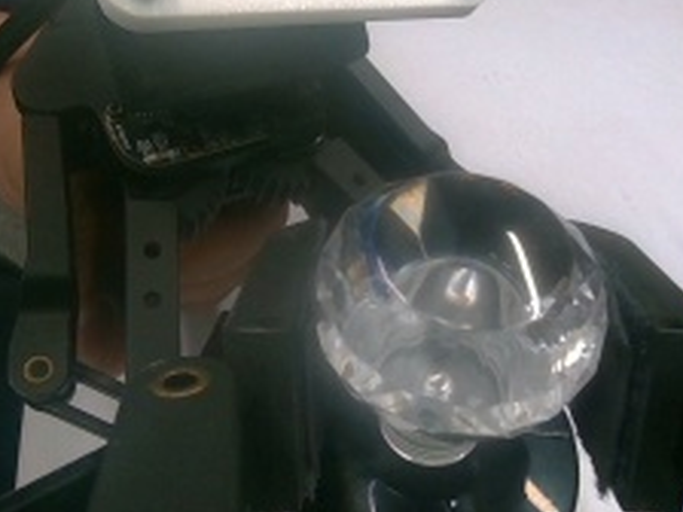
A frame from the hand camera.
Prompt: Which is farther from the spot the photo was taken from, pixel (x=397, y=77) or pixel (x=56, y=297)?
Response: pixel (x=397, y=77)

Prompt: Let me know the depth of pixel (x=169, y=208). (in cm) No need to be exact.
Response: 14 cm

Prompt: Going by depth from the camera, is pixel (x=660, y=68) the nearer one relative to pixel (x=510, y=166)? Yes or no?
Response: no

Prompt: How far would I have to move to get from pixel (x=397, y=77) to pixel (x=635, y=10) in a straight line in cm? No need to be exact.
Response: 21 cm

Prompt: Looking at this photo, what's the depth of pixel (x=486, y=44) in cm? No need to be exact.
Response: 41 cm

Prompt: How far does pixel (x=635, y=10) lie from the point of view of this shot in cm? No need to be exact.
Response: 46 cm

